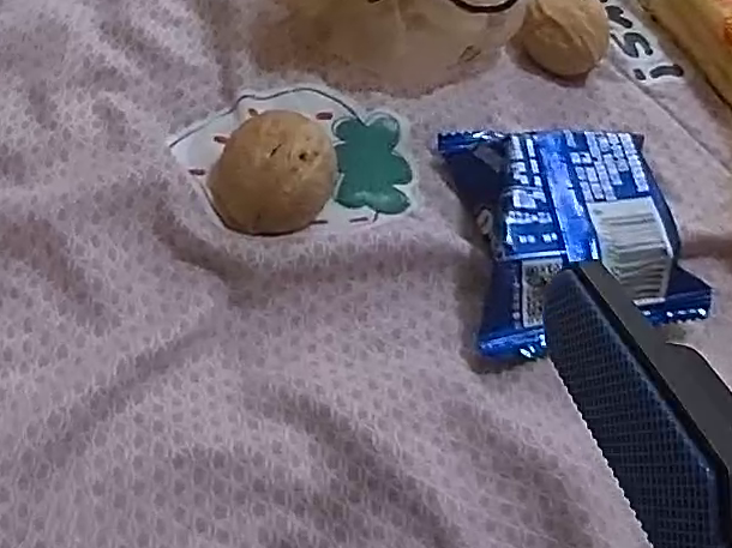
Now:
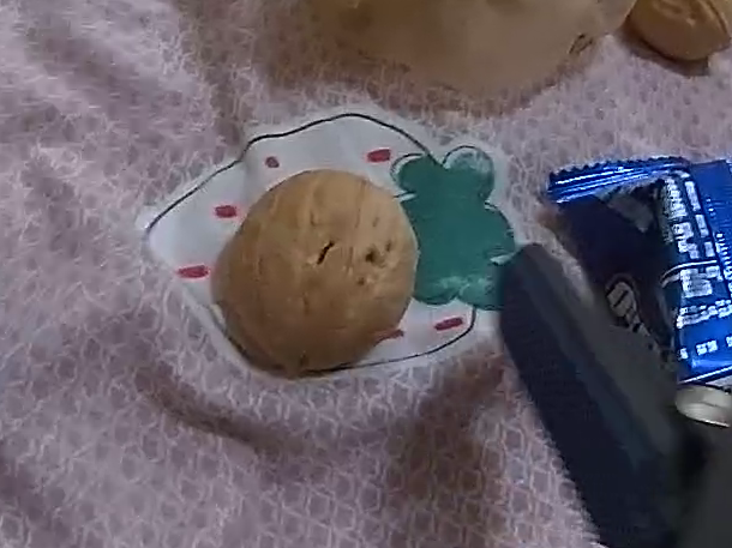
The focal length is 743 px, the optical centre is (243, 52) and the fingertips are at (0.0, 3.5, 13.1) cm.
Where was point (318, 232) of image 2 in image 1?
[271, 139]
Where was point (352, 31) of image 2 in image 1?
[316, 39]
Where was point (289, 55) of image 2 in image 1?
[272, 50]
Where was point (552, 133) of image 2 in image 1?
[446, 112]
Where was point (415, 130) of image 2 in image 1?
[350, 102]
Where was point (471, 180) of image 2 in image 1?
[383, 134]
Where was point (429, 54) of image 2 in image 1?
[362, 53]
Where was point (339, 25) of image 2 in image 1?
[308, 35]
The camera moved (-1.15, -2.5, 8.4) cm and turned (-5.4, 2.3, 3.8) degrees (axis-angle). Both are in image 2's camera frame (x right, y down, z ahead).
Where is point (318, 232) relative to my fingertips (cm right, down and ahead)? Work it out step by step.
In image 1: (271, 139)
Lens distortion: small
With the camera's turn undone = (271, 139) rotated by (5.4, -2.3, -3.8) degrees = (244, 68)
Parallax in y = 68 − 232 = -164 px
Pixels from centre = 68 − 52 = 16 px
Depth = (focal length × move down − pixels from centre × move ahead) / parallax = (743 × (-2.5) − 16 × 8.4) / (-164) = (-1857.5 − 134.4) / (-164) = -1991.9 / (-164) = 12.1 cm
Right of the camera = (x − centre x) × depth / focal length = (318 − 243) × 12.1 / 743 = 1.2 cm
Down from the camera = (y − centre y) × depth / focal length = (232 − 52) × 12.1 / 743 = 2.9 cm
Offset = (right, down, depth) − fingertips = (1.2, 2.9, 12.1) − (0.0, 3.5, 13.1) = (1.2, -0.6, -1.0) cm
Between the fingers? yes
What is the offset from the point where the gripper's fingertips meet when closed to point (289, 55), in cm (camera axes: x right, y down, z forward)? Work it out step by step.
In image 1: (272, 50)
Lens distortion: small
With the camera's turn undone = (272, 50) rotated by (5.4, -2.3, -3.8) degrees = (240, -21)
Parallax in y = -21 − 55 = -76 px
Pixels from centre = -21 − 52 = -73 px
Depth = (focal length × move down − pixels from centre × move ahead) / parallax = (743 × (-2.5) − (-73) × 8.4) / (-76) = (-1857.5 − (-613.2)) / (-76) = -1244.3 / (-76) = 16.4 cm
Right of the camera = (x − centre x) × depth / focal length = (289 − 243) × 16.4 / 743 = 1.0 cm
Down from the camera = (y − centre y) × depth / focal length = (55 − 52) × 16.4 / 743 = 0.1 cm
Offset = (right, down, depth) − fingertips = (1.0, 0.1, 16.4) − (0.0, 3.5, 13.1) = (1.0, -3.4, 3.3) cm
Between the fingers? no
